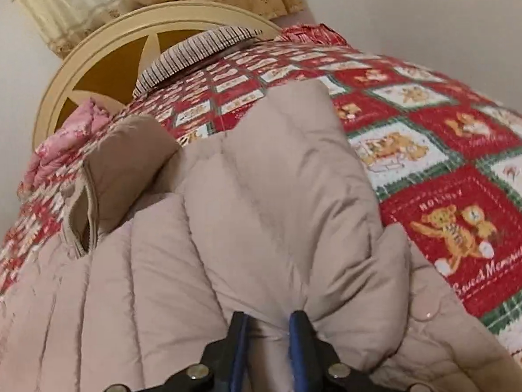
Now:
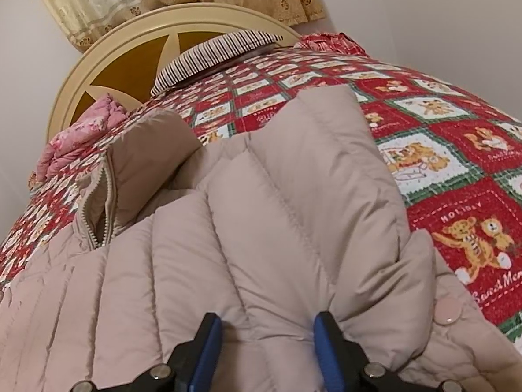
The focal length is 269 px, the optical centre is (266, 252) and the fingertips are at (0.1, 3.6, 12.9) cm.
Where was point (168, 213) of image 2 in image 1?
[145, 217]
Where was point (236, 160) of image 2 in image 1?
[210, 162]
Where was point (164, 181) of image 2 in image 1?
[145, 185]
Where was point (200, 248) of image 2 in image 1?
[177, 253]
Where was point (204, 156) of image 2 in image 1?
[182, 158]
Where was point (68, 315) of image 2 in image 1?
[57, 324]
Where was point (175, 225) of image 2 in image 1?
[152, 229]
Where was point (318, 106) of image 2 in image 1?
[287, 104]
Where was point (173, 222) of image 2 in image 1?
[150, 226]
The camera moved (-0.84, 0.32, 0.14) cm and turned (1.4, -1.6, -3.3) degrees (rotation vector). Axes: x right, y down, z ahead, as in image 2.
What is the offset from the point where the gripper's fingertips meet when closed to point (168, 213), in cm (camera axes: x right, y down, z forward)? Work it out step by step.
In image 1: (145, 217)
Lens distortion: too large to triangulate
Depth by eye ~ 17.1 cm
Right of the camera ~ -6.6 cm
Down from the camera ~ -2.6 cm
Offset = (right, down, depth) - fingertips = (-6.6, -2.6, 17.1) - (0.1, 3.6, 12.9) = (-6.7, -6.2, 4.2) cm
Is that point where the fingertips would close? no
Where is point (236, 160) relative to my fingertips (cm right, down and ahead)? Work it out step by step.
In image 1: (210, 162)
Lens distortion: small
With the camera's turn undone = (210, 162) rotated by (-1.4, 1.6, 3.3) degrees = (223, 167)
Parallax in x = 223 - 236 = -13 px
Pixels from centre = 223 - 266 = -43 px
Depth = (focal length * move right - pixels from centre * move ahead) / parallax = (269 * (-0.84) - (-43) * 0.14) / (-13) = (-225.96 - (-6.02)) / (-13) = -219.94 / (-13) = 16.9 cm
Right of the camera ~ -2.0 cm
Down from the camera ~ -6.0 cm
Offset = (right, down, depth) - fingertips = (-2.0, -6.0, 16.9) - (0.1, 3.6, 12.9) = (-2.1, -9.6, 4.0) cm
Is that point where the fingertips would close? no
